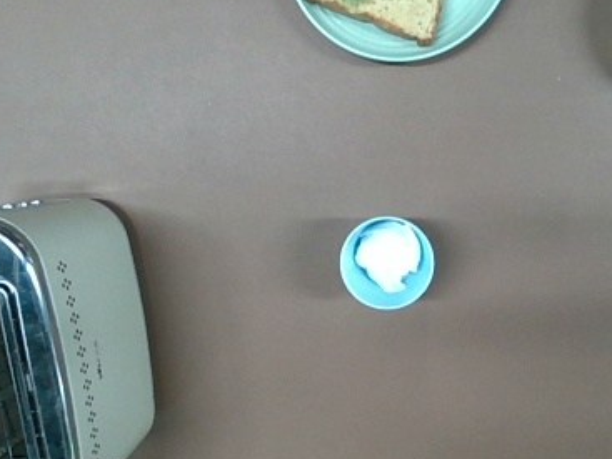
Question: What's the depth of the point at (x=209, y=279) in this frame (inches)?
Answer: 24.8 inches.

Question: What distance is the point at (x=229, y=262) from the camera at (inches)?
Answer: 24.6 inches.

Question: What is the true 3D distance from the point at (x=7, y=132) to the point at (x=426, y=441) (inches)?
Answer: 19.7 inches.

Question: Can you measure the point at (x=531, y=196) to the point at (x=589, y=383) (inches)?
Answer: 7.4 inches.

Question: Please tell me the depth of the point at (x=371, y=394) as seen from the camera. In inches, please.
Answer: 24.5 inches.

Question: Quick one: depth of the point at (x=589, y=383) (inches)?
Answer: 23.4 inches.

